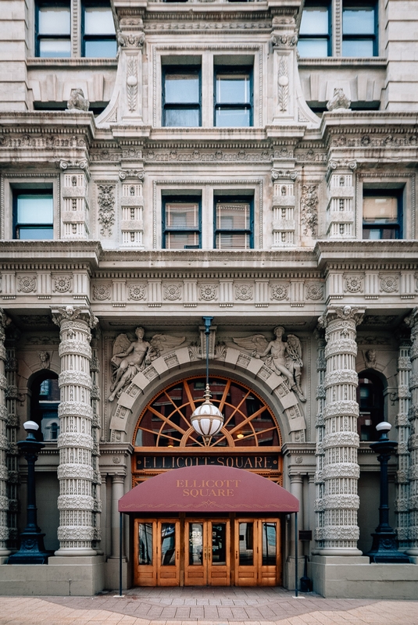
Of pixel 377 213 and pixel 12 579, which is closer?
pixel 12 579

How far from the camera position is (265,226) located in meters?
21.6

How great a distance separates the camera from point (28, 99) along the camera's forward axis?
2314 cm

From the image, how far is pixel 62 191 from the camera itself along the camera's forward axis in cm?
2103

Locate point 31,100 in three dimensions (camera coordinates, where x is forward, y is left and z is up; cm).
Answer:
(2336, 581, 695)

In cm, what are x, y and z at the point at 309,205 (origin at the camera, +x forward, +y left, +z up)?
(2169, -304, 327)

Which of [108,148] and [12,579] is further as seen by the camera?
[108,148]

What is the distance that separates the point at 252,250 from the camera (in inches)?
814

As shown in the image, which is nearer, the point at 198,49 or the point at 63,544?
the point at 63,544

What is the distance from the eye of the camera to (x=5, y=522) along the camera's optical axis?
1981 centimetres

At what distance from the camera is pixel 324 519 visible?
19938 millimetres

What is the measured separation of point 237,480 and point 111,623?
5543mm

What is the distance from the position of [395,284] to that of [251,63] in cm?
859

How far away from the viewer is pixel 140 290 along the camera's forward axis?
21.0 m

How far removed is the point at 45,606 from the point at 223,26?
17.5 meters

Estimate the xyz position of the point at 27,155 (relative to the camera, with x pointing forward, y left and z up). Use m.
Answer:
(21.14, 5.37, 4.67)

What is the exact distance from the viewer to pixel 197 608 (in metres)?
17.6

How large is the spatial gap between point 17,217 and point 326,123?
9724mm

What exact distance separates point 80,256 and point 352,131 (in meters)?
8.82

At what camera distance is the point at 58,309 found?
2023cm

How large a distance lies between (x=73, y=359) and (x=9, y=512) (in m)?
4.89
